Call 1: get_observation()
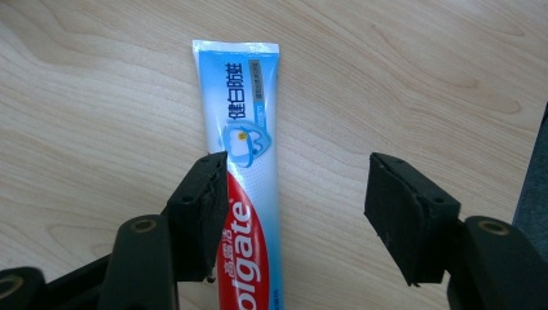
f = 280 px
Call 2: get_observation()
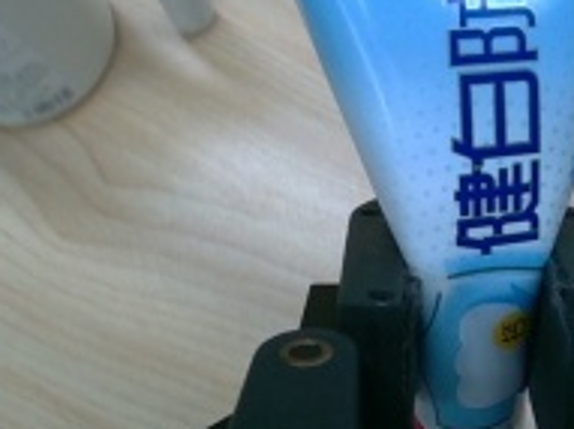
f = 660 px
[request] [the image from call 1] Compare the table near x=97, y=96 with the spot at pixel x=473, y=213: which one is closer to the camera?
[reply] Closer: the table near x=97, y=96
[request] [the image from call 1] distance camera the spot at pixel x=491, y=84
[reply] About 22.9 cm.
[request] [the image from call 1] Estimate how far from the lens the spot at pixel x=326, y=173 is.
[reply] Estimated at 20.0 cm.
